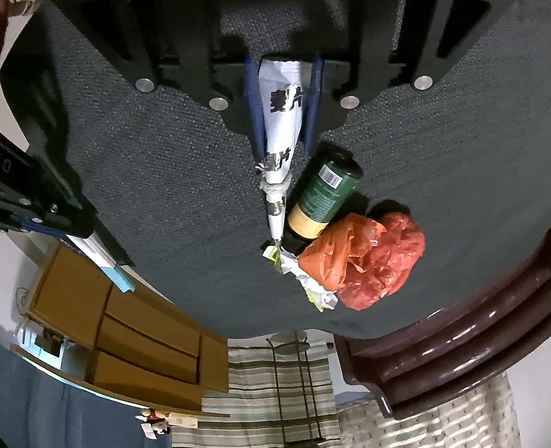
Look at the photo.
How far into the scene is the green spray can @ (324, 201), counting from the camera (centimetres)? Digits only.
12.7
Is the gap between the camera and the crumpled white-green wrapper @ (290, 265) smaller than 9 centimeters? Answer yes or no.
no
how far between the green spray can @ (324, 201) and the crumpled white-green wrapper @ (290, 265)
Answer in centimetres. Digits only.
6.2
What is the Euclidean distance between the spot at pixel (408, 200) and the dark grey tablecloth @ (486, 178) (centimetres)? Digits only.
9.0
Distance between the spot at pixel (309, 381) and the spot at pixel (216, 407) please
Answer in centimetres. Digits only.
76.2
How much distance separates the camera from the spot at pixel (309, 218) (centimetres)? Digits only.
13.5
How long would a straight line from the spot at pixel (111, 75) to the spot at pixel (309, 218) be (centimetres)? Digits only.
13.2
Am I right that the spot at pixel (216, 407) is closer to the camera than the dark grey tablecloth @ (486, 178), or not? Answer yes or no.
no
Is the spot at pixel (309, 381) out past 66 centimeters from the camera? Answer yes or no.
yes
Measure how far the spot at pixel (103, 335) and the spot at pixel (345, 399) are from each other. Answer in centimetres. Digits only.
189.7
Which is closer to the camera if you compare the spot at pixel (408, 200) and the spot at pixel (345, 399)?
spot at pixel (408, 200)
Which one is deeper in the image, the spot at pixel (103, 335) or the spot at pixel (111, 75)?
spot at pixel (103, 335)
